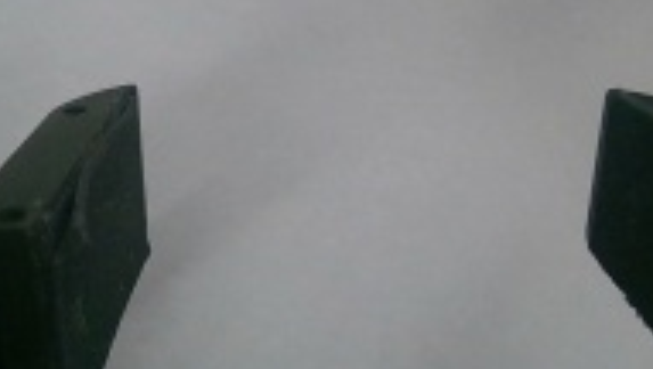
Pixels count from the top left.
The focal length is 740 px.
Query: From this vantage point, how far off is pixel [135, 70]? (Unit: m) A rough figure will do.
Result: 0.15 metres
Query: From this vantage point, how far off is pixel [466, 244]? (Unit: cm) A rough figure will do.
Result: 17 centimetres
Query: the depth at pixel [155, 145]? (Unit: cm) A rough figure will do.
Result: 15 centimetres
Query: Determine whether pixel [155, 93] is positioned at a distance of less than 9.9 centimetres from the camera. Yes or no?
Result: no
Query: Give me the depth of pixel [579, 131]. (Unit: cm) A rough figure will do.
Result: 20 centimetres
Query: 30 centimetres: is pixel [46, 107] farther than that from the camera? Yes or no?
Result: no
